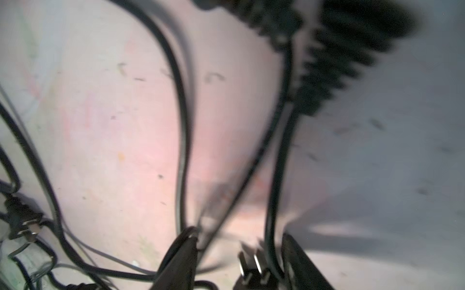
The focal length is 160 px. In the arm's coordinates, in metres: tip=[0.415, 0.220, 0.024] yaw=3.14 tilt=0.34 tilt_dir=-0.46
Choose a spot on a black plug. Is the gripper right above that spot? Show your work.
Black plug: pixel (253, 269)
Going straight down, the gripper lands at: (239, 230)
Error right in the picture ~ 0.011 m
Error up in the picture ~ -0.026 m
Picture right, in the arm's axes = (cos(yaw), sin(yaw)) = (cos(3.14), sin(3.14)) = (-1.000, 0.002)
Picture up, in the arm's axes = (-sin(yaw), cos(yaw)) = (-0.002, -1.000)
Move = error right * picture right + error up * picture up = 0.011 * (-1.000, 0.002) + (-0.026) * (-0.002, -1.000) = (-0.011, 0.026) m
New position = tip + move = (0.415, 0.220) + (-0.011, 0.026) = (0.404, 0.246) m
Length of the move = sqrt((-0.011)**2 + 0.026**2) = 0.028 m
Lined up (within 0.02 m)? 0.028 >= 0.02, so no
